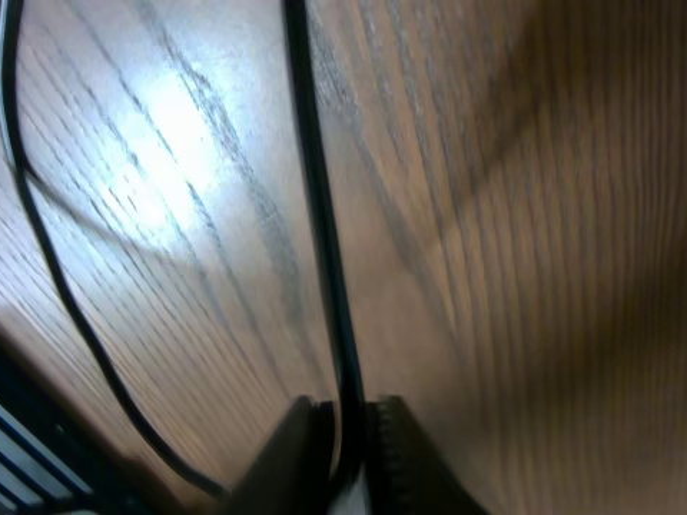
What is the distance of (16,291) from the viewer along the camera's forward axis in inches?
8.11

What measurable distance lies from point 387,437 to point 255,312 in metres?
0.136

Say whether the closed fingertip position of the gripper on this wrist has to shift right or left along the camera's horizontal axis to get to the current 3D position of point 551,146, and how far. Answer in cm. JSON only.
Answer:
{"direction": "right", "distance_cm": 7.2}

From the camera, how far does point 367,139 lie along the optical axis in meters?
0.162

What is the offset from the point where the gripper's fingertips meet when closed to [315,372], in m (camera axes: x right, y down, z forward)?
(-0.014, 0.021, 0.127)

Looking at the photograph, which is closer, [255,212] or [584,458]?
[255,212]

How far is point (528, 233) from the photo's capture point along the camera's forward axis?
0.581ft

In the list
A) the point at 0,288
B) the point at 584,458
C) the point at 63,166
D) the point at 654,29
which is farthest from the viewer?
the point at 584,458

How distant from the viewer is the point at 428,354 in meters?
0.212

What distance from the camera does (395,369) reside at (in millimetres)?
218

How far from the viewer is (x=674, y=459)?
24.2 cm

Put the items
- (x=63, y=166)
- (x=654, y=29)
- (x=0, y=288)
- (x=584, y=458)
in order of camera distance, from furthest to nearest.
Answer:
(x=584, y=458) > (x=0, y=288) > (x=63, y=166) > (x=654, y=29)

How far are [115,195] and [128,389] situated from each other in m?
0.110

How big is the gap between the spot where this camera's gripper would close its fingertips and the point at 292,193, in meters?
0.100

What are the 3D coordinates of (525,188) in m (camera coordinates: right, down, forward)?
(0.066, -0.025, 0.167)

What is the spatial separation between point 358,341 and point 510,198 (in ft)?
0.296

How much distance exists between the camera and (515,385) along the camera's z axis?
8.63 inches

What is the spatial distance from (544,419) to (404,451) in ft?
0.632

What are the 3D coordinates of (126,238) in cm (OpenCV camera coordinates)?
(-8.8, -0.8, 18.8)

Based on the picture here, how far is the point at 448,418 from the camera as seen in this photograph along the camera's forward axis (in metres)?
0.234

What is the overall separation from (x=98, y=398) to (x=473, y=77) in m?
0.233

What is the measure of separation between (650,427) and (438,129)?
192mm

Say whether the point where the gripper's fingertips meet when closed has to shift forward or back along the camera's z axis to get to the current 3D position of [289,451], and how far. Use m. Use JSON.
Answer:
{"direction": "back", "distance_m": 0.026}

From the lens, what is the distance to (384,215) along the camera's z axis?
17.7 centimetres

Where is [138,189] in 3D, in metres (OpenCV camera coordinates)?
(-0.078, -0.026, 0.177)

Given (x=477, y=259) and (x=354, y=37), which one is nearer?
(x=354, y=37)
